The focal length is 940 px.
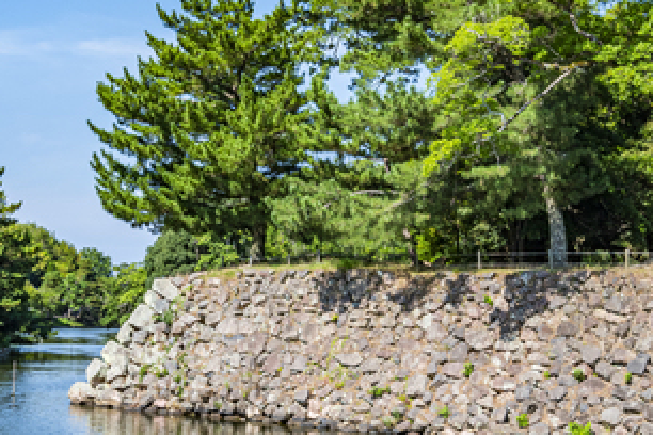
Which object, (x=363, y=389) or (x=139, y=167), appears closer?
(x=363, y=389)

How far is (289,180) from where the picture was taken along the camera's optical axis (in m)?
34.3

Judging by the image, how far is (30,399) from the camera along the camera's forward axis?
125 ft

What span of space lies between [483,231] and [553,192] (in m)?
4.89

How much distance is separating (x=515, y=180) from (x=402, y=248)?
14.3 feet

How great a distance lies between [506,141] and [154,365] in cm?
1621

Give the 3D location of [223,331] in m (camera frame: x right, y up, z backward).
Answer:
(-3.92, -4.32, -35.23)

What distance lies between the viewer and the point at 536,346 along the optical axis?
94.9ft

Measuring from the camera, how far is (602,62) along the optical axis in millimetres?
30032

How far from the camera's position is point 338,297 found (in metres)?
33.5

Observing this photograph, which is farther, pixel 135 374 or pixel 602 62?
pixel 135 374

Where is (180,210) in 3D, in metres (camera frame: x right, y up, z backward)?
(-6.20, 0.31, -39.39)

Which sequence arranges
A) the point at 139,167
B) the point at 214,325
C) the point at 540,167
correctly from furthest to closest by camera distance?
1. the point at 139,167
2. the point at 214,325
3. the point at 540,167

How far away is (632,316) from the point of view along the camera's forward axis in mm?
27732

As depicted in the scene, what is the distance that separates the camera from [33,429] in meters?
29.1

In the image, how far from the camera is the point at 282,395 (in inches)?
1306

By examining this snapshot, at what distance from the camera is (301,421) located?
32419 mm

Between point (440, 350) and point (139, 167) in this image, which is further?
point (139, 167)

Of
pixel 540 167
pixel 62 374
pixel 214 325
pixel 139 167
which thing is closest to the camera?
pixel 540 167

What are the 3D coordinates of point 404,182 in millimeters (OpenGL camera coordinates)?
(2347, 1086, -29722)

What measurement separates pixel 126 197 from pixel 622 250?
20.6 metres

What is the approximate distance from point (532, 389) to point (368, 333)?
603 centimetres

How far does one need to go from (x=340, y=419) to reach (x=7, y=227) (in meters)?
45.0
